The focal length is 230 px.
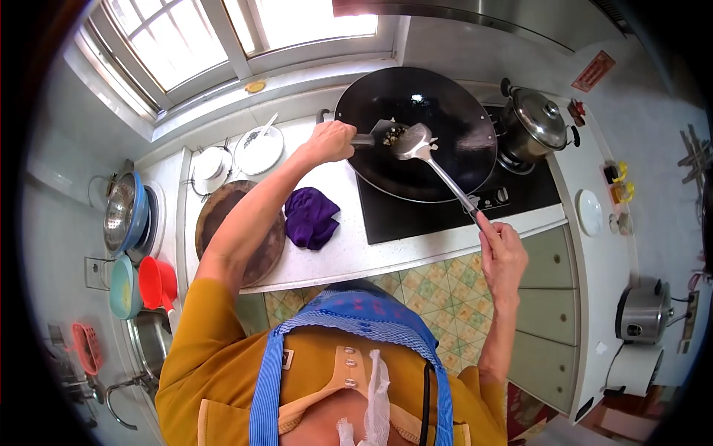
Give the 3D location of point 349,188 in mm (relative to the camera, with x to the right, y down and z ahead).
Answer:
(-71, -98, 674)

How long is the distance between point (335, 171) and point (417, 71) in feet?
1.37

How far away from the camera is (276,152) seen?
63.1 cm

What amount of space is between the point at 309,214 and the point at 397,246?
10.27 inches

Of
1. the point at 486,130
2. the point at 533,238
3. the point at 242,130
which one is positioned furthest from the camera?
the point at 533,238

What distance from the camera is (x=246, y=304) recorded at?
3.208 ft

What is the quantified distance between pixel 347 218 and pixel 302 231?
131mm

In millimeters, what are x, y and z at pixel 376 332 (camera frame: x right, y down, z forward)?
(4, 136, 257)

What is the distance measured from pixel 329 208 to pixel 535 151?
0.73 m

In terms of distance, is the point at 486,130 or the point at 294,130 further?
the point at 294,130

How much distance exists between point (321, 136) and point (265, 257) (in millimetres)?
404

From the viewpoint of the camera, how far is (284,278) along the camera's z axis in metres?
0.60

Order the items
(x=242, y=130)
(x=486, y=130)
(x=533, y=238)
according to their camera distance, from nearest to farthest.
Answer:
(x=486, y=130) < (x=242, y=130) < (x=533, y=238)

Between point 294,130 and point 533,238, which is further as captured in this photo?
point 533,238

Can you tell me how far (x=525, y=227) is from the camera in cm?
67.5

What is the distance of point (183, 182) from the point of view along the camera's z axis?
0.62m

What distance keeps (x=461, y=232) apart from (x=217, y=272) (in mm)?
619

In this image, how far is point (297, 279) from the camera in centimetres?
60.0

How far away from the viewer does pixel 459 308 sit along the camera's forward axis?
1.32 meters

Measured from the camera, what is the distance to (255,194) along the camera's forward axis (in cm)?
27.9

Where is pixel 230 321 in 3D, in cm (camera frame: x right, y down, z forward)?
(-16.8, 11.9, 21.2)

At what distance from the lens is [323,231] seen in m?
0.61
